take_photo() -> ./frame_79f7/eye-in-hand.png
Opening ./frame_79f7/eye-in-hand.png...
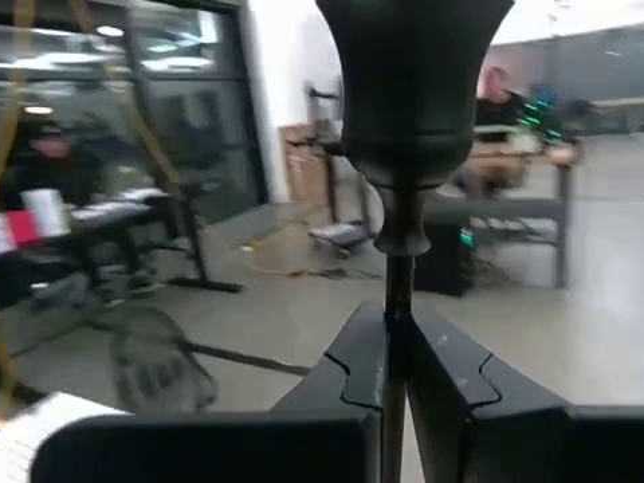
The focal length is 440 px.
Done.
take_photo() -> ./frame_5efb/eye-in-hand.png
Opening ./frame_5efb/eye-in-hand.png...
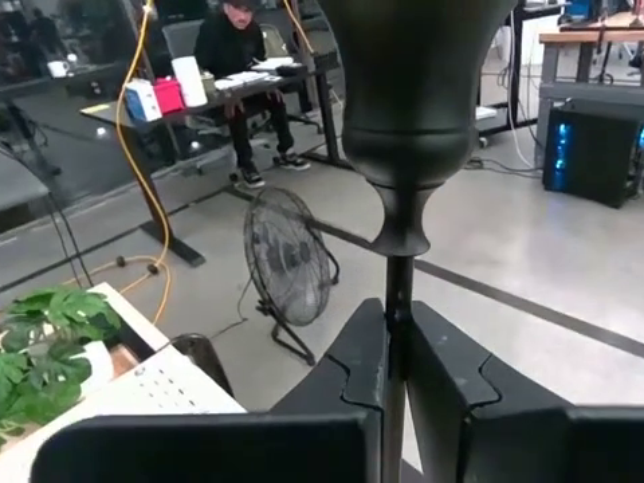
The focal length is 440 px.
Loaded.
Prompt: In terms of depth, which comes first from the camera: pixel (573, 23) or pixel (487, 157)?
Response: pixel (573, 23)

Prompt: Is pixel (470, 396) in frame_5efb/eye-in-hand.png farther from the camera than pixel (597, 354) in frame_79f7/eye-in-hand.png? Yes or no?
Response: no

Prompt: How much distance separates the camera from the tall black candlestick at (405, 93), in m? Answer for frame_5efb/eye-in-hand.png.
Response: approximately 0.08m

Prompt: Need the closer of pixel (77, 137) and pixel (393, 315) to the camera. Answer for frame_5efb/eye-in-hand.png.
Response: pixel (393, 315)

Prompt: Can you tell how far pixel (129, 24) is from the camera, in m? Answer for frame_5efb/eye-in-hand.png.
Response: approximately 3.17m

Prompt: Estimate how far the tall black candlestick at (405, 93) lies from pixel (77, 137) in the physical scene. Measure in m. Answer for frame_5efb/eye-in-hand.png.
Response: approximately 3.65m

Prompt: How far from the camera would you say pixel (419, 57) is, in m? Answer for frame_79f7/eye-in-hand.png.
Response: approximately 0.07m

